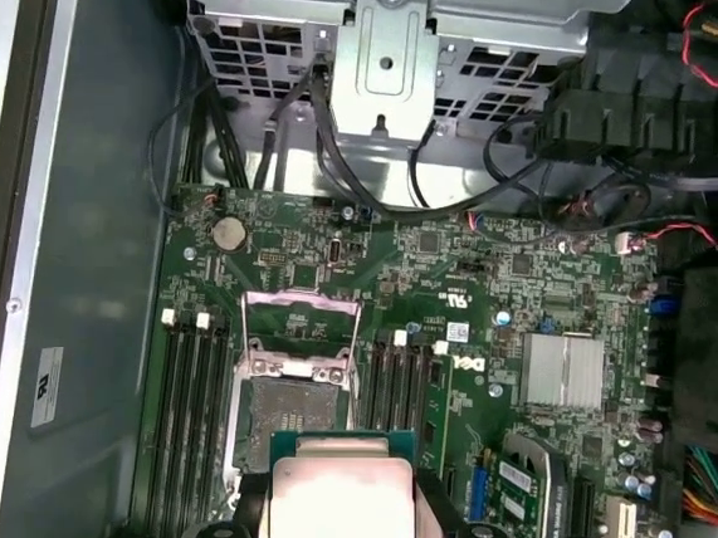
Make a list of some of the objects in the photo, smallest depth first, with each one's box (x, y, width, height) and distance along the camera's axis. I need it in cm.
black cable: [602, 156, 116, 36]; 23.3 cm
silver heatsink: [521, 333, 84, 77]; 29.2 cm
black cable: [147, 78, 64, 139]; 29.4 cm
black memory slot: [362, 343, 23, 86]; 29.7 cm
black memory slot: [196, 327, 34, 195]; 29.8 cm
black memory slot: [148, 329, 33, 198]; 30.0 cm
black memory slot: [177, 332, 36, 200]; 30.0 cm
black cable: [407, 119, 29, 90]; 31.7 cm
black cable: [253, 72, 56, 118]; 32.7 cm

